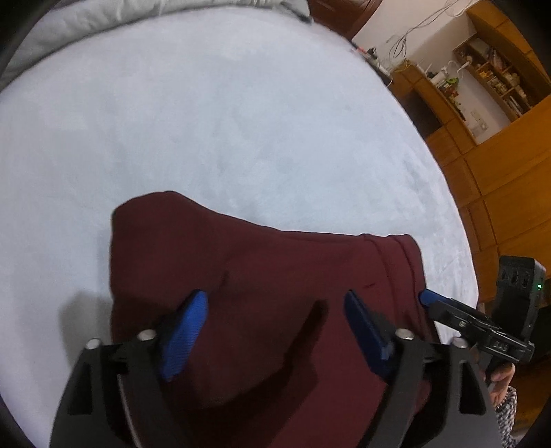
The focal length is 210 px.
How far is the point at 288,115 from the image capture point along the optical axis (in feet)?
0.954

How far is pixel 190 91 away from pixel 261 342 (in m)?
0.301

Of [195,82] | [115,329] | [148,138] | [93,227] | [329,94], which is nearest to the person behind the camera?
[115,329]

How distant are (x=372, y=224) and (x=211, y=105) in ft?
0.889

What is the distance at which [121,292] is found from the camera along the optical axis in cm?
10.3

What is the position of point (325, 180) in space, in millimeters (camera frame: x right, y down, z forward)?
(66, -70, 266)

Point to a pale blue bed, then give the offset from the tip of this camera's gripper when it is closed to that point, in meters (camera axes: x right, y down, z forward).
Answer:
(240, 120), offset (-0.043, -0.180, 0.111)

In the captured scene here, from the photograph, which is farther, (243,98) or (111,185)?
(243,98)

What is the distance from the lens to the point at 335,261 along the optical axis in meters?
0.164

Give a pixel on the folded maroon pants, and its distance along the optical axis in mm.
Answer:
(269, 282), 139 mm

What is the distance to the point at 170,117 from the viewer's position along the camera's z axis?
19.5 cm

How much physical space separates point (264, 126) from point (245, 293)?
0.220 metres

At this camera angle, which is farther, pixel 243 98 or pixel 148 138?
pixel 243 98

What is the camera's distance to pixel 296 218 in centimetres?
22.2

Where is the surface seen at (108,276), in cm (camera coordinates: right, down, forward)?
(-12.4, 3.1, 12.0)

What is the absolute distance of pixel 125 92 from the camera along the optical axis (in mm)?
175

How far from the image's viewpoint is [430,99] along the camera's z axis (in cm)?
121.7

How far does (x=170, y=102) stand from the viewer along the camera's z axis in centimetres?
20.3

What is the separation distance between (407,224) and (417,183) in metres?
0.175
